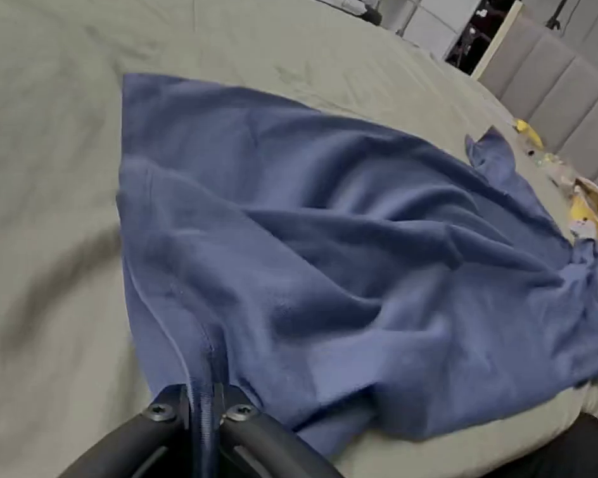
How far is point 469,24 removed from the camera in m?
2.427

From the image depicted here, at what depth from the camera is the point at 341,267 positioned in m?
0.211

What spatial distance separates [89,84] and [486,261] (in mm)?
359

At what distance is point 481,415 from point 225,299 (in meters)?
0.186

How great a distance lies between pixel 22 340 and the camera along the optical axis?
0.110 metres

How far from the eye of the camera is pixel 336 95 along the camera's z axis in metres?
0.417

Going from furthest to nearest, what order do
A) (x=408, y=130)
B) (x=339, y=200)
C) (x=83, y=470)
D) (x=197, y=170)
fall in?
(x=408, y=130) → (x=339, y=200) → (x=197, y=170) → (x=83, y=470)

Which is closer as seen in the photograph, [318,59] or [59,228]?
[59,228]

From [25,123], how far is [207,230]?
14.7cm

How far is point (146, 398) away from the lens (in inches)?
4.87

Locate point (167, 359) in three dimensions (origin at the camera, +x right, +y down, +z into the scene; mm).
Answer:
(-48, 47, 126)

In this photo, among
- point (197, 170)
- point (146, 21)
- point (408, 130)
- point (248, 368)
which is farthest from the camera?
point (408, 130)

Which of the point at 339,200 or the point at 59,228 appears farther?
the point at 339,200

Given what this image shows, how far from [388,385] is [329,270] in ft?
0.233

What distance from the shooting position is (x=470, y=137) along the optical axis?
0.581 m

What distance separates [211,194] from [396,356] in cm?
13.3

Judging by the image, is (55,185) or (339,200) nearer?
(55,185)

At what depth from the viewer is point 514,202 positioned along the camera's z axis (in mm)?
428

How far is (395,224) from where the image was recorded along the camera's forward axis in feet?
0.801

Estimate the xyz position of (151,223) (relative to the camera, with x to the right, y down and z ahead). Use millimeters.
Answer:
(-73, -8, 169)

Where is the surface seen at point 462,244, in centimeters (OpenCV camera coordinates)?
(13.5, 0.4, 28.4)

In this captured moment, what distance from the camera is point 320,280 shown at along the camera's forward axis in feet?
0.601

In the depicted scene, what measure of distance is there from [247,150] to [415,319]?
0.155 m
